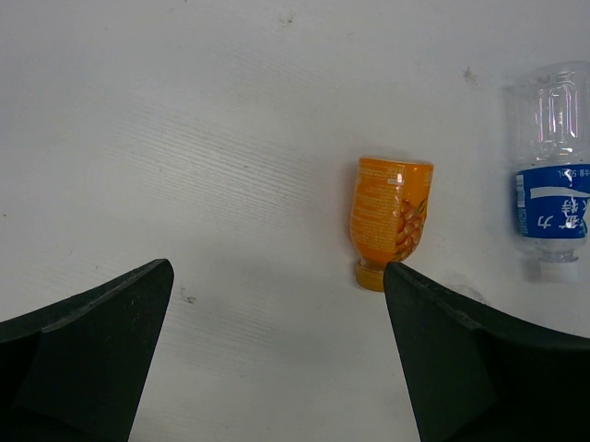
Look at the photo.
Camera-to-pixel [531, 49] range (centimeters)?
37 centimeters
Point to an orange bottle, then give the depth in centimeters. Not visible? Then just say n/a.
[391, 218], 29 centimeters
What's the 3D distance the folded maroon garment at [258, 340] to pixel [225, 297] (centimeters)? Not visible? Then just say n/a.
n/a
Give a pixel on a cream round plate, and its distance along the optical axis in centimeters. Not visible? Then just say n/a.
n/a
